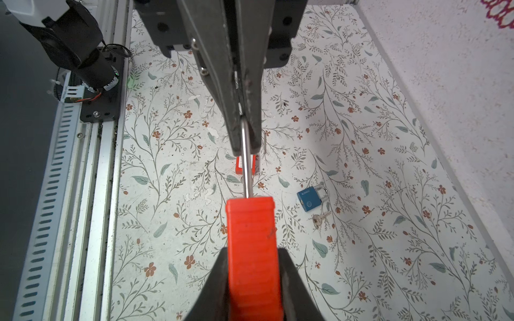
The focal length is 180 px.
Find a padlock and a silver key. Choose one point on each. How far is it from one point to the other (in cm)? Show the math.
Padlock: at (311, 201), depth ≈ 35.1 cm
Silver key: at (318, 217), depth ≈ 35.2 cm
Offset in the image plane ≈ 3.4 cm
Depth offset = 35.2 - 35.1 = 0.1 cm
Straight-line distance = sqrt(offset in the image plane^2 + depth offset^2) = sqrt(3.4^2 + 0.1^2) = 3.4 cm
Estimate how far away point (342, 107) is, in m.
0.457
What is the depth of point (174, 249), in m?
0.312
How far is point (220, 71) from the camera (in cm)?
8.6
